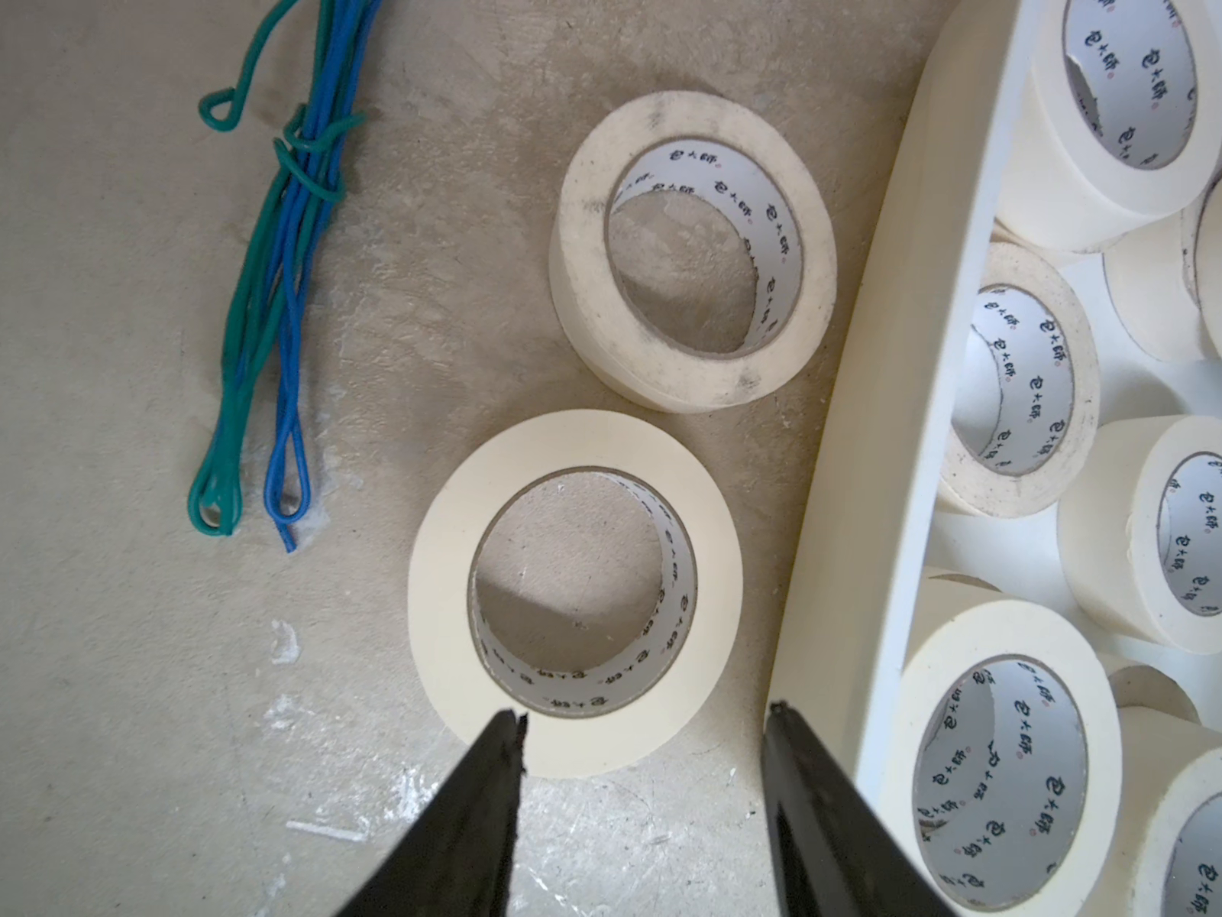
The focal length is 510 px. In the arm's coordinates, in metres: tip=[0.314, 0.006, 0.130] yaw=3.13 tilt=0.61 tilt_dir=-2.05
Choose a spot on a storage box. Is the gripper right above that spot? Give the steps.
Storage box: pixel (894, 445)
Going straight down, the gripper lands at: (564, 604)
Offset right in the picture: about 0.094 m
Offset up in the picture: about 0.056 m
Picture right, in the arm's axes = (cos(yaw), sin(yaw)) = (cos(3.13), sin(3.13)) = (-1.000, 0.012)
Picture up, in the arm's axes = (-sin(yaw), cos(yaw)) = (-0.012, -1.000)
Move = offset right * picture right + offset up * picture up = 0.094 * (-1.000, 0.012) + 0.056 * (-0.012, -1.000) = (-0.095, -0.055) m
Goal = tip + move = (0.314, 0.006) + (-0.095, -0.055) = (0.219, -0.049) m
Length of the move = sqrt((-0.095)^2 + (-0.055)^2) = 0.110 m
Lined up (within 0.02 m)? 0.110 >= 0.02, so no
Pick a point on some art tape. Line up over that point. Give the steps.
Art tape: pixel (1099, 539)
Going straight down, the gripper lands at: (564, 604)
Offset right in the picture: about 0.271 m
Offset up in the picture: about 0.018 m
Picture right, in the arm's axes = (cos(yaw), sin(yaw)) = (cos(3.13), sin(3.13)) = (-1.000, 0.012)
Picture up, in the arm's axes = (-sin(yaw), cos(yaw)) = (-0.012, -1.000)
Move = offset right * picture right + offset up * picture up = 0.271 * (-1.000, 0.012) + 0.018 * (-0.012, -1.000) = (-0.271, -0.015) m
Goal = tip + move = (0.314, 0.006) + (-0.271, -0.015) = (0.043, -0.009) m
Length of the move = sqrt((-0.271)^2 + (-0.015)^2) = 0.271 m
Lined up already (within 0.02 m)? 0.271 >= 0.02, so no
